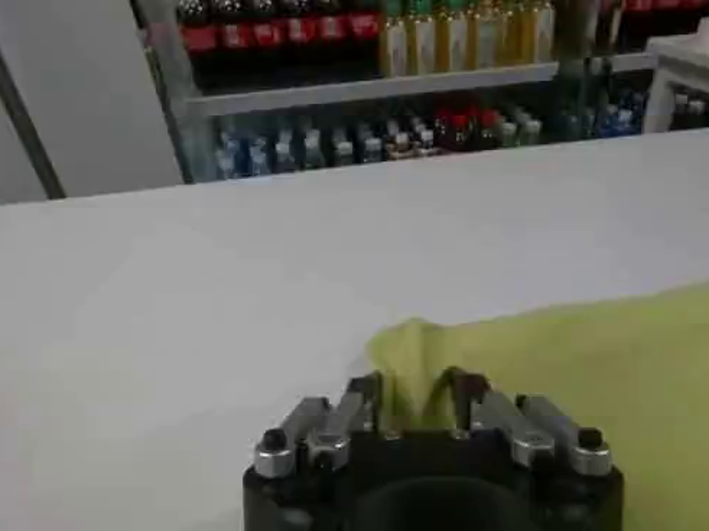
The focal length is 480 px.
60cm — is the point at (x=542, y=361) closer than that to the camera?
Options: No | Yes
Yes
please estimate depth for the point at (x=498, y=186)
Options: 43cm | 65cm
43cm
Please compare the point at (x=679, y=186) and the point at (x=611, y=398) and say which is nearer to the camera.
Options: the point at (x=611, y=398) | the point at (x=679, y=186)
the point at (x=611, y=398)
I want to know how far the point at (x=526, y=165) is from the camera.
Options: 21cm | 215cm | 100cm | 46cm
46cm
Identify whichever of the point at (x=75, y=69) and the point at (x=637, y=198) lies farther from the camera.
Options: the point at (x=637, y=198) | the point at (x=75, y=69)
the point at (x=75, y=69)
